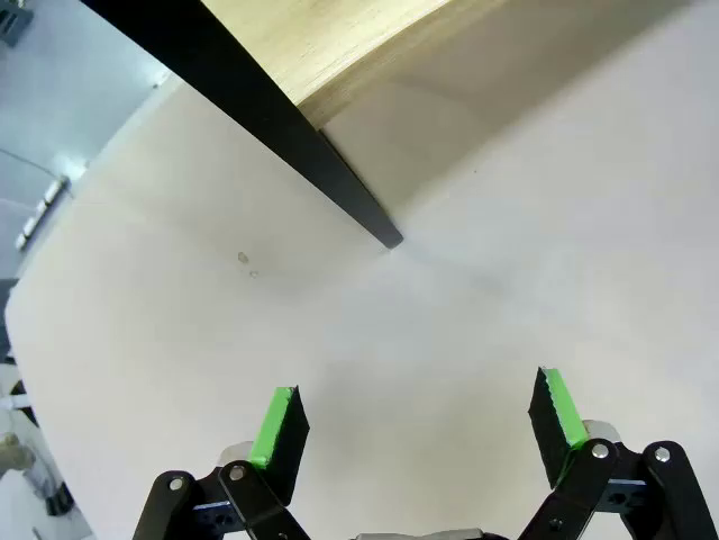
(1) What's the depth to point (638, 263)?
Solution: 21 cm
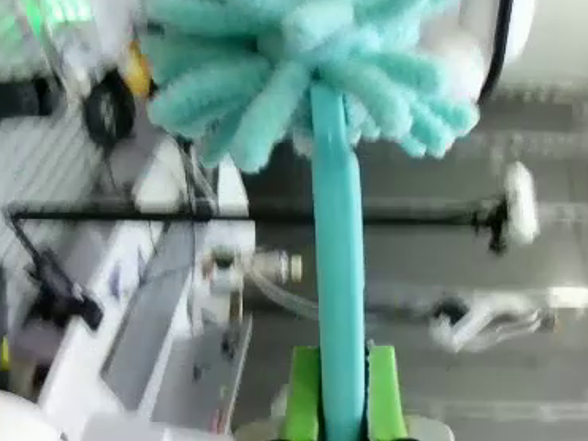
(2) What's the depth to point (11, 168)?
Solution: 82 cm
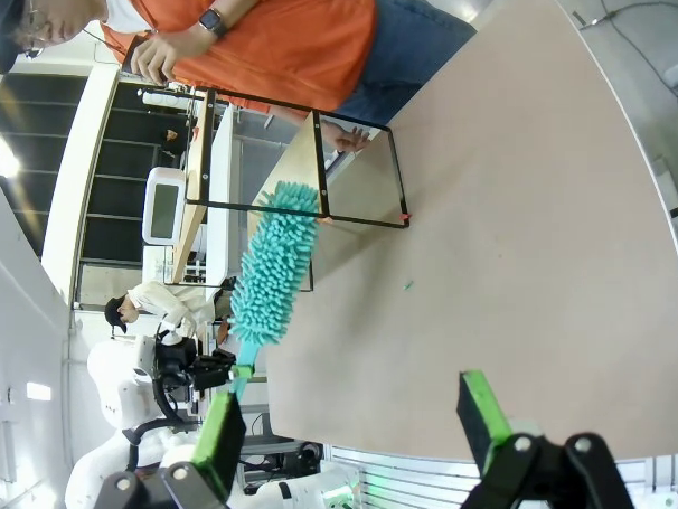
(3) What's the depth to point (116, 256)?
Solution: 580 cm
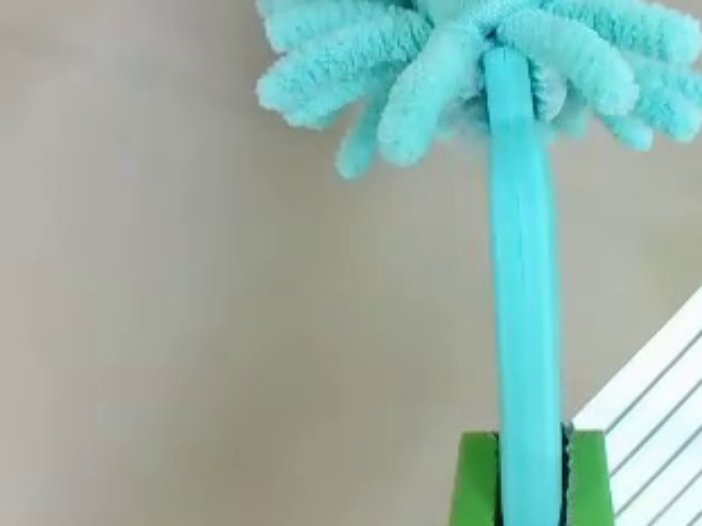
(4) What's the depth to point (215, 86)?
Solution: 36 cm
